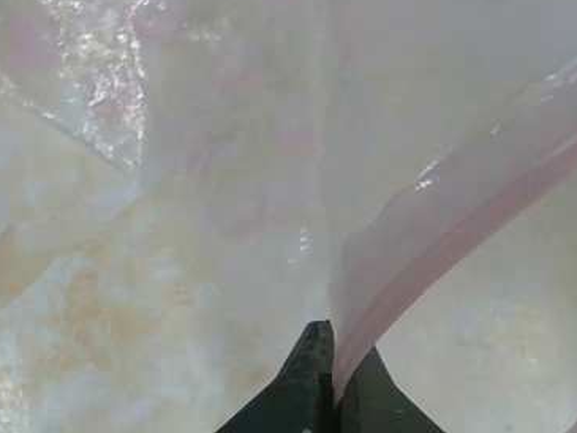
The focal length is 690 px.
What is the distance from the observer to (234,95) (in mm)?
309

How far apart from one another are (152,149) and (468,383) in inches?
6.92

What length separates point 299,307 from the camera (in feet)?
0.994

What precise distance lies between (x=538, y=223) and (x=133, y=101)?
0.190 meters

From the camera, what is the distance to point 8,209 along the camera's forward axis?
12.00 inches

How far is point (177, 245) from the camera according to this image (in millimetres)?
304

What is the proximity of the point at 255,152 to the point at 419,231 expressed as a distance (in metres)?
0.081

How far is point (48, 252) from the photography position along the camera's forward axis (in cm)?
30.4

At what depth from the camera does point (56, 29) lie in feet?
1.018

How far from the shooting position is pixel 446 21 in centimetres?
31.3

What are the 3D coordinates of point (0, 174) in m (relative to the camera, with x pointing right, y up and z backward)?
(-0.124, 0.018, -0.306)

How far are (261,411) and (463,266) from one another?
0.738ft

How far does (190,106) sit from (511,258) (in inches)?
6.28

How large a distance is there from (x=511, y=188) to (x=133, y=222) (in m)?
0.170

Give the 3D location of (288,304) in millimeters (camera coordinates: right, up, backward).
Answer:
(1, -39, -303)

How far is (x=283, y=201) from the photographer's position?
306 mm

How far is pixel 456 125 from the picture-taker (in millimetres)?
310

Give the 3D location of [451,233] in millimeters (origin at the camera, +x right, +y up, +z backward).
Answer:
(74, -8, -305)
